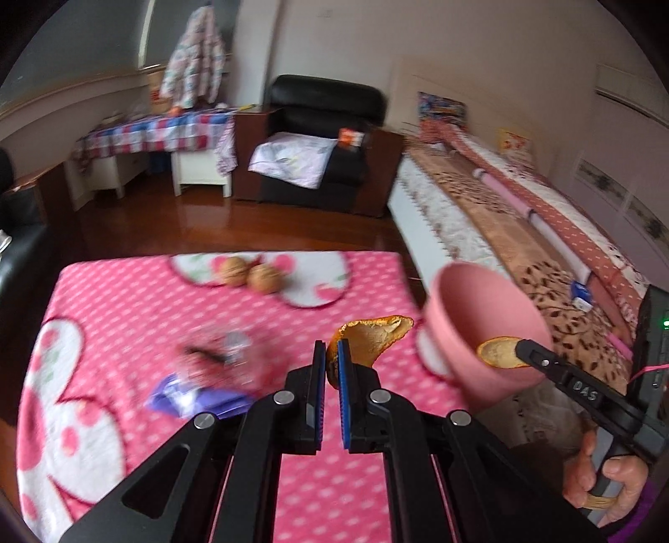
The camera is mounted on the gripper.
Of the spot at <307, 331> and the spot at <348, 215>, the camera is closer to the spot at <307, 331>.
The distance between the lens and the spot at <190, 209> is 1.3 m.
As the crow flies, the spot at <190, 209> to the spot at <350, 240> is 1.0 m.
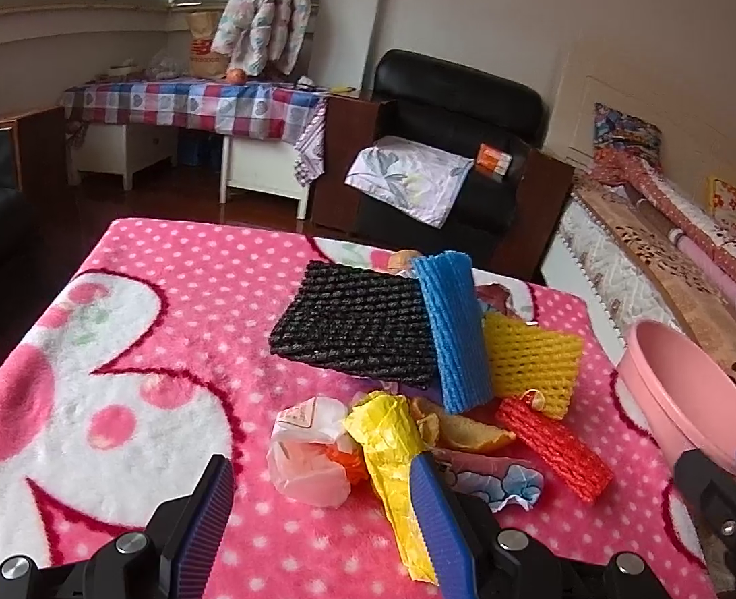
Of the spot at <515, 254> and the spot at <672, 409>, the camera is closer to the spot at <672, 409>.
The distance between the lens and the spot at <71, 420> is 0.2 m.
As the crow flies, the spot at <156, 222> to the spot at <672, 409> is 0.5 m.
